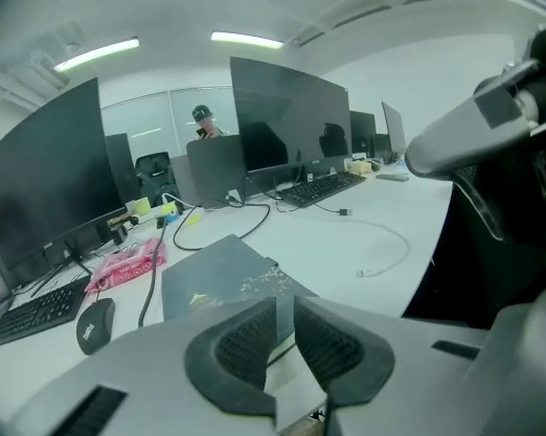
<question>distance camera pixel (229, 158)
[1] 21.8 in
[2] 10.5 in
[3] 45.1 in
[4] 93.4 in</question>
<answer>[1] 21.8 in</answer>
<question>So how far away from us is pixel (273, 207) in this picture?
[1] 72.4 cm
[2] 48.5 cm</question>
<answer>[2] 48.5 cm</answer>
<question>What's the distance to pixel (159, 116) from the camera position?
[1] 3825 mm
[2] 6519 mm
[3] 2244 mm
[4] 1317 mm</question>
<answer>[3] 2244 mm</answer>
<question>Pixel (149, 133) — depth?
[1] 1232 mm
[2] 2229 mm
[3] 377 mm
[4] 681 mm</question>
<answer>[2] 2229 mm</answer>
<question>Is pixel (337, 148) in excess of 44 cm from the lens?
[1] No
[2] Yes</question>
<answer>[2] Yes</answer>
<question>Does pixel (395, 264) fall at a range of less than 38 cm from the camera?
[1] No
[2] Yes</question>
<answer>[2] Yes</answer>
